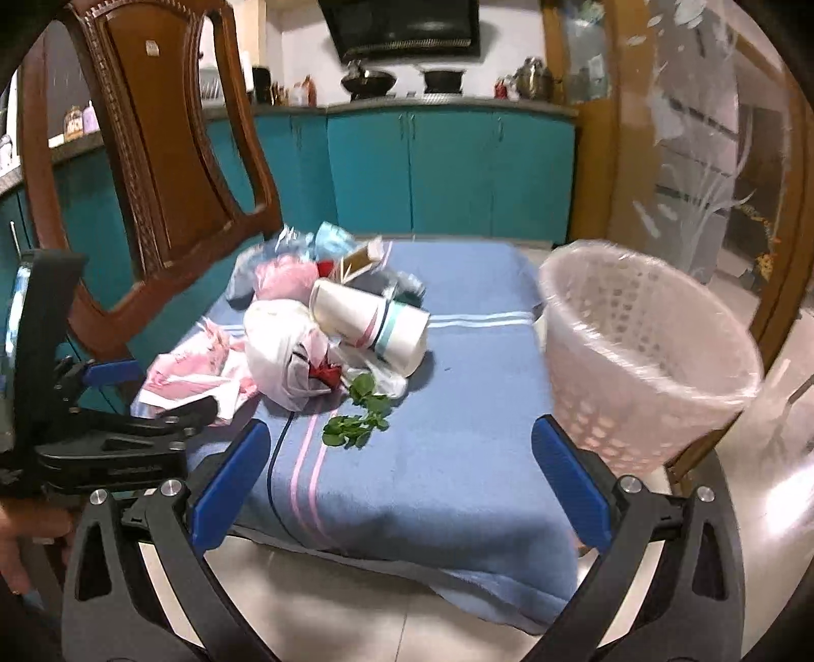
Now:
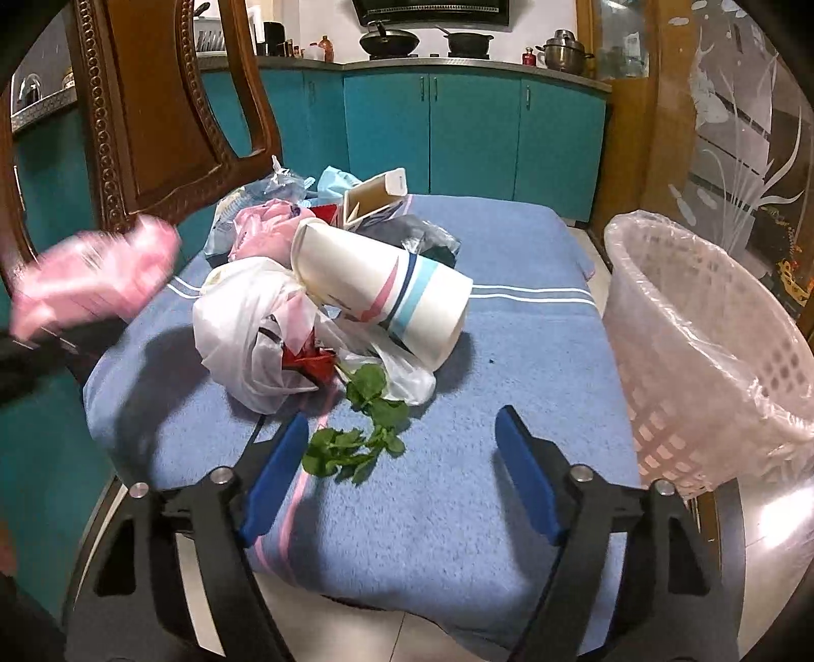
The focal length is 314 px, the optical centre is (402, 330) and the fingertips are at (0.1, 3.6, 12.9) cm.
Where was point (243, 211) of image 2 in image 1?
[260, 265]
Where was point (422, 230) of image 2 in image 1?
[395, 280]
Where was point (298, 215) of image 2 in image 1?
[303, 265]
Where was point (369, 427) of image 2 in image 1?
[365, 414]
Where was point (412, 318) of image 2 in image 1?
[388, 343]
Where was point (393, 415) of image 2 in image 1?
[380, 404]
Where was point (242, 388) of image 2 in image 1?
[281, 392]
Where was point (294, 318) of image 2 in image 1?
[314, 344]
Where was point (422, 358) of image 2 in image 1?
[397, 368]
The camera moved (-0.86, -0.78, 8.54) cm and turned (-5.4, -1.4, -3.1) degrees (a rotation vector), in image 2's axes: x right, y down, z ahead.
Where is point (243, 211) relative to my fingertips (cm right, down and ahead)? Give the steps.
Match in image 1: (260, 265)
Lens distortion: too large to triangulate
Depth ~ 21.8 cm
Right of the camera ~ -12.9 cm
Down from the camera ~ -9.7 cm
From the fingertips = (right, down, depth) - fingertips = (-12.9, -9.7, 21.8) - (0.1, 3.6, 12.9) = (-13.0, -13.3, 8.9) cm
Would the fingertips close on that exact spot? no
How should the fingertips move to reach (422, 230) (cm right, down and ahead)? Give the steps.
Match in image 1: (395, 280)
Lens distortion: too large to triangulate
Depth ~ 20.2 cm
Right of the camera ~ 1.3 cm
Down from the camera ~ -6.7 cm
From the fingertips = (right, down, depth) - fingertips = (1.3, -6.7, 20.2) - (0.1, 3.6, 12.9) = (1.2, -10.3, 7.3) cm
Would the fingertips close on that exact spot? no
